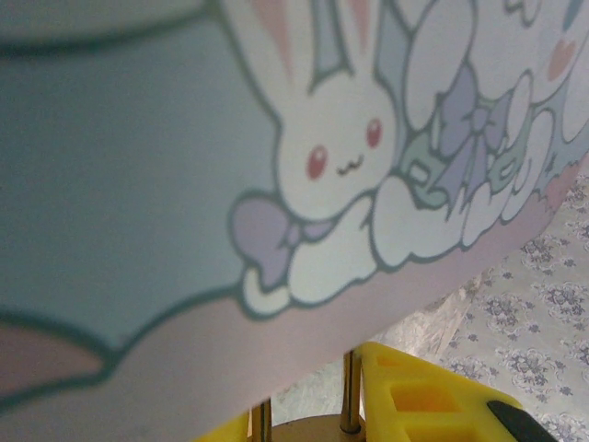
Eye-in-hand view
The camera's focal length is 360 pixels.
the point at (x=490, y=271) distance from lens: 23 inches
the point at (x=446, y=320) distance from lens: 17 inches
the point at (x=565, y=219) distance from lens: 23 inches
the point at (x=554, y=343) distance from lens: 20 inches
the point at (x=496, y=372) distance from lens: 21 inches
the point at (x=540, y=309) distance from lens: 21 inches
